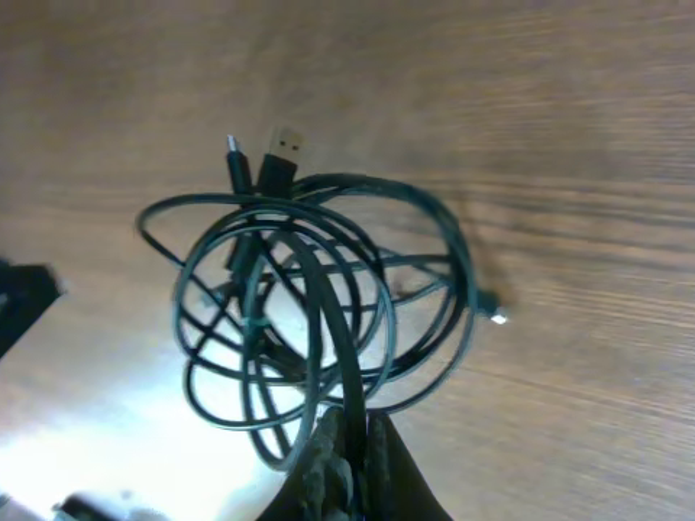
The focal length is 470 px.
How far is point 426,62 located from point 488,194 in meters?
0.076

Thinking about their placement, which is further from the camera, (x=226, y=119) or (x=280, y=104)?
(x=226, y=119)

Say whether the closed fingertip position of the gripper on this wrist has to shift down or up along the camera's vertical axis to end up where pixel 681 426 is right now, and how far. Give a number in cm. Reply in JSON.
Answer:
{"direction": "down", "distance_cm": 4.1}

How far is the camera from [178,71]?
33.8cm

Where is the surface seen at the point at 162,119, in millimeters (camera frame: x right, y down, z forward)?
(-138, -106, 356)

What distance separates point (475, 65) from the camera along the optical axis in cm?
23.0

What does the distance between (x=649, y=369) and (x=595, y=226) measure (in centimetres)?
7.0

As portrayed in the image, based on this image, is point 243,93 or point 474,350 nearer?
point 474,350

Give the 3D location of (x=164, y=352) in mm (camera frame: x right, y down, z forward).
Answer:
(-155, 78, 402)

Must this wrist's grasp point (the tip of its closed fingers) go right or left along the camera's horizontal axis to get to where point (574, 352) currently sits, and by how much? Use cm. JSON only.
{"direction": "right", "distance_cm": 10.9}

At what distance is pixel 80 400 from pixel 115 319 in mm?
127

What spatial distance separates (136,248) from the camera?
39.8cm

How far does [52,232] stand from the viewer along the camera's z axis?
0.464 meters

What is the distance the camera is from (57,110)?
428 millimetres

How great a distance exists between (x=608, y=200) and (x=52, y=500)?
26.13 inches

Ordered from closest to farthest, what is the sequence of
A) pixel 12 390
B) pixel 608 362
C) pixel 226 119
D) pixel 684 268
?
1. pixel 684 268
2. pixel 608 362
3. pixel 226 119
4. pixel 12 390

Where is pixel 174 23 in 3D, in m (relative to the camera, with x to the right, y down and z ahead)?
(-0.122, -0.167, 0.333)

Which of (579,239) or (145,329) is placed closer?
(579,239)

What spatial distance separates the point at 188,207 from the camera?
0.356 metres

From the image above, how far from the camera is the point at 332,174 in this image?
0.273 m

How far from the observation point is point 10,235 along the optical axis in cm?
51.1

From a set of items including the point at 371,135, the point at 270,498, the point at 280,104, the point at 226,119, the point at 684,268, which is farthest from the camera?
the point at 270,498

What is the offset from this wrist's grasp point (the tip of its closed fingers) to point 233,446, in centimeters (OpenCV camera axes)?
(-9.3, 11.3, 27.9)

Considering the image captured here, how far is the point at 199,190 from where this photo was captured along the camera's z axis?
0.347 metres

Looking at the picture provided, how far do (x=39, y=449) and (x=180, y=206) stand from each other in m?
0.404

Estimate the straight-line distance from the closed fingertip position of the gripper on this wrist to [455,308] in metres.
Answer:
0.166

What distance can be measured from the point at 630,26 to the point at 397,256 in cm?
15.3
